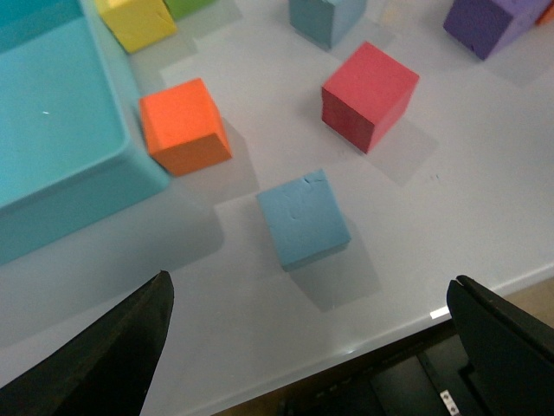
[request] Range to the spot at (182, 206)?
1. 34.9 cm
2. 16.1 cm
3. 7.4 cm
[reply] 1
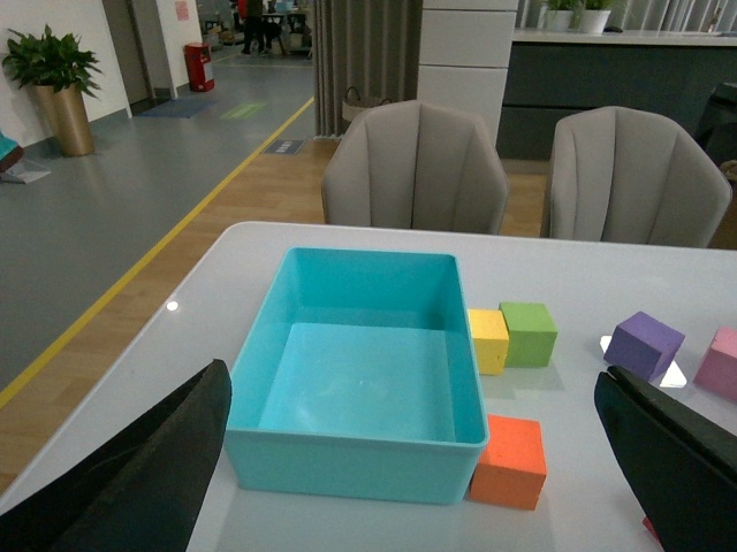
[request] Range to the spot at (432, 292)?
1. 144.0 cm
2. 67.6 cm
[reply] 2
